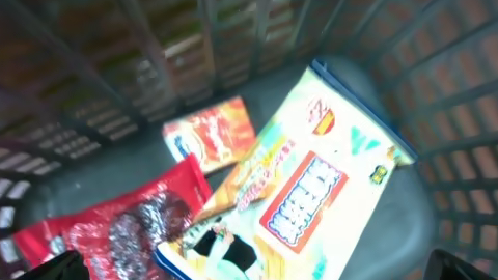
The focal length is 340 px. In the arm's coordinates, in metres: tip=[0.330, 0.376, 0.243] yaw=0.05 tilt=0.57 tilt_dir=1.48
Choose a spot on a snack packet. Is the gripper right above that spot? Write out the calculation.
Snack packet: at (288, 210)
Where the gripper would land: (234, 215)
Gap right in the picture ~ 0.044 m
Gap up in the picture ~ 0.004 m
Picture right, in the arm's axes = (cos(yaw), sin(yaw)) = (cos(0.05), sin(0.05)) = (0.999, 0.050)
Picture up, in the arm's axes = (-sin(yaw), cos(yaw)) = (-0.050, 0.999)
Move = gap right * picture right + gap up * picture up = 0.044 * (0.999, 0.050) + 0.004 * (-0.050, 0.999) = (0.044, 0.006) m
Target = tip + move = (0.330, 0.376) + (0.044, 0.006) = (0.374, 0.382) m
Distance to move = sqrt(0.044**2 + 0.006**2) = 0.044 m
Lined up (within 0.02 m)? 0.044 >= 0.02, so no
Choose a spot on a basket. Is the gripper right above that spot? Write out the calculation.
Basket: at (489, 117)
Where the gripper would land: (234, 215)
Gap right in the picture ~ 0.173 m
Gap up in the picture ~ 0.073 m
Picture right, in the arm's axes = (cos(yaw), sin(yaw)) = (cos(0.05), sin(0.05)) = (0.999, 0.050)
Picture up, in the arm's axes = (-sin(yaw), cos(yaw)) = (-0.050, 0.999)
Move = gap right * picture right + gap up * picture up = 0.173 * (0.999, 0.050) + 0.073 * (-0.050, 0.999) = (0.169, 0.082) m
Target = tip + move = (0.330, 0.376) + (0.169, 0.082) = (0.499, 0.458) m
Distance to move = sqrt(0.169**2 + 0.082**2) = 0.188 m
Lined up (within 0.02 m)? 0.188 >= 0.02, so no
